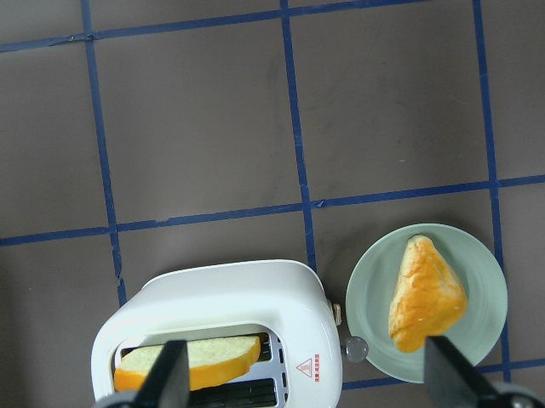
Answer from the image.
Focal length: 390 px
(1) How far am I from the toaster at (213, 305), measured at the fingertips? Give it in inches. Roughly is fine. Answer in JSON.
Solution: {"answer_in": 8}
